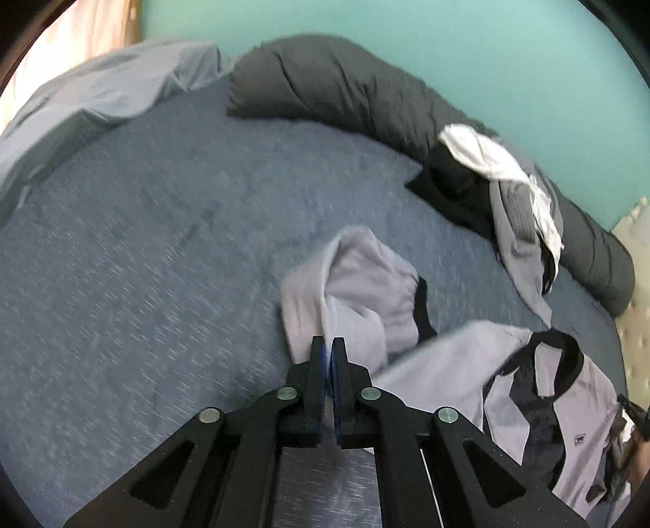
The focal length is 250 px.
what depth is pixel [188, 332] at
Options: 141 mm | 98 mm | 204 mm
204 mm
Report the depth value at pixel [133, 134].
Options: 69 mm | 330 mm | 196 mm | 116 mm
330 mm
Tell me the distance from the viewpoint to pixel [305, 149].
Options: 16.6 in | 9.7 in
16.6 in
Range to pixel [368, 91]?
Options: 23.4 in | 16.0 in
16.0 in
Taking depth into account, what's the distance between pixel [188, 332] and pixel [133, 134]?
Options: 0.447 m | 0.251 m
0.447 m
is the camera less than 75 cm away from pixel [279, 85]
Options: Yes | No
Yes
